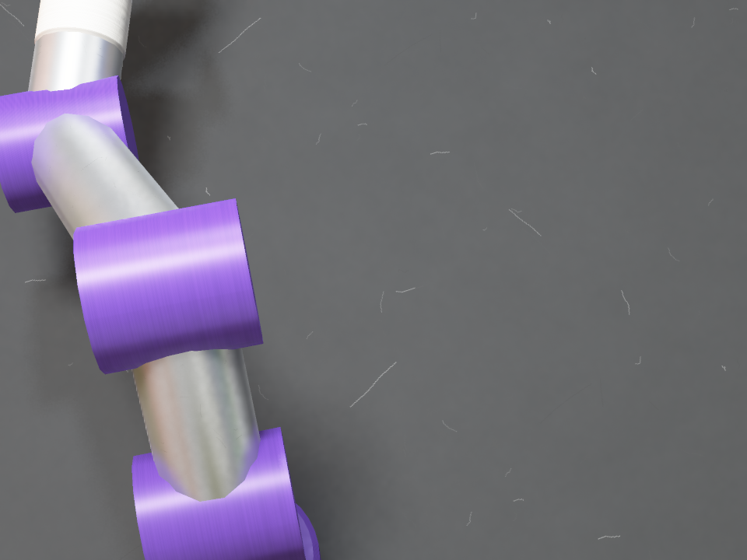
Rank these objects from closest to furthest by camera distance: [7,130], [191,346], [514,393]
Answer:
1. [191,346]
2. [7,130]
3. [514,393]

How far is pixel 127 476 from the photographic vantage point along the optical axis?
37.61 inches

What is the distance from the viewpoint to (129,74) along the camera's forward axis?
1100 millimetres

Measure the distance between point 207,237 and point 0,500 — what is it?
1.163 feet

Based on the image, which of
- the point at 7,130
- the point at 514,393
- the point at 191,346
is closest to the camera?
the point at 191,346

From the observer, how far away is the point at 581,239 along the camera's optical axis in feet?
3.387

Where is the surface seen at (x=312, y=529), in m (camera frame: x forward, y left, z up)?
(0.905, 0.041, -0.167)

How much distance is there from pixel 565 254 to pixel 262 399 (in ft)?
0.835

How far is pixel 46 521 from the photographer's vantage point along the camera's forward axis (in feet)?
3.090

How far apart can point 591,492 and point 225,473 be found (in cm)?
31.3

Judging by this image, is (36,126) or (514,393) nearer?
(36,126)

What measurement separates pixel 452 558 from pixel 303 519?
10.8cm

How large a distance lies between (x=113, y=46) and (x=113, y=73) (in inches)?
0.75

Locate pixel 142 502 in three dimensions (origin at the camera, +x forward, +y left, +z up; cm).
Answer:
(74.8, 12.8, -12.4)

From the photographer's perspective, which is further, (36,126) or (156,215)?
(36,126)

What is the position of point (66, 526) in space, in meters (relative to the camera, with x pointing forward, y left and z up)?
(0.940, 0.214, -0.172)

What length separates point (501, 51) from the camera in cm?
110.6

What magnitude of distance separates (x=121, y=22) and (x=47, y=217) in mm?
183

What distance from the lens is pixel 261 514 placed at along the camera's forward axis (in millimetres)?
749

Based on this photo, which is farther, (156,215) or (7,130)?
(7,130)

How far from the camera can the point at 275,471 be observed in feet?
2.478

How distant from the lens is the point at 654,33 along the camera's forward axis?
111.3 centimetres

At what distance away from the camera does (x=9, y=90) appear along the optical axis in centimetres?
109.5
